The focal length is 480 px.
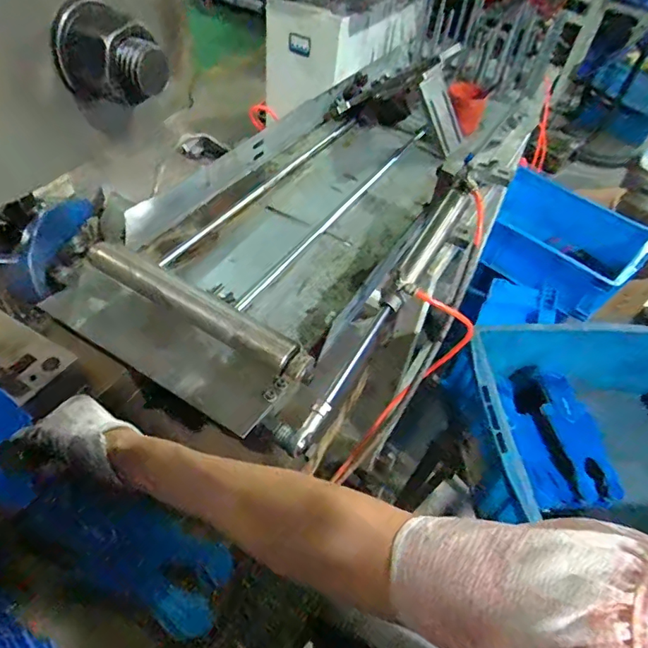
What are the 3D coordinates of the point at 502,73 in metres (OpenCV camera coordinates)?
(0.669, -0.938, 1.804)

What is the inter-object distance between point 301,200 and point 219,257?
0.794ft

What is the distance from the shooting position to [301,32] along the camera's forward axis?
5.387 feet

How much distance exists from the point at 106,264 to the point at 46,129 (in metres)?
0.398

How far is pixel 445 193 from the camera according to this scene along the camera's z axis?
0.639 m

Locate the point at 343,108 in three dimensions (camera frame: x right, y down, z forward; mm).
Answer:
(39, -434, 973)

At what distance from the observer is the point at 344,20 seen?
1.552m

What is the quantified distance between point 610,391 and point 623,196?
164.7cm

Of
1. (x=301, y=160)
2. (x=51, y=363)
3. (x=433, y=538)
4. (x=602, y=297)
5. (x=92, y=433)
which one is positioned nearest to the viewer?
(x=433, y=538)

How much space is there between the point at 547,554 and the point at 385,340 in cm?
66.1

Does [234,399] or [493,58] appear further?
[493,58]

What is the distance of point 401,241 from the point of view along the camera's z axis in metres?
0.694

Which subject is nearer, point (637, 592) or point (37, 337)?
point (637, 592)

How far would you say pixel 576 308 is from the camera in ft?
4.579

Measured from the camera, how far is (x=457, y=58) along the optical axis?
5.990 ft

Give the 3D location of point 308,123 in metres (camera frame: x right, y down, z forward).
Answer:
(-0.030, -0.398, 0.961)

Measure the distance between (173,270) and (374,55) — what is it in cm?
142.6

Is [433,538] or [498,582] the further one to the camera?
[433,538]

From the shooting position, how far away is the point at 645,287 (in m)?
1.976

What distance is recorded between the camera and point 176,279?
598 mm

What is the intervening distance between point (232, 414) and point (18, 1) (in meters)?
0.361

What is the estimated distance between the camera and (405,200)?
80.5 cm

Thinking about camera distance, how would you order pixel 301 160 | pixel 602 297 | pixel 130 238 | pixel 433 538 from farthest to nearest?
pixel 602 297 > pixel 301 160 > pixel 130 238 > pixel 433 538
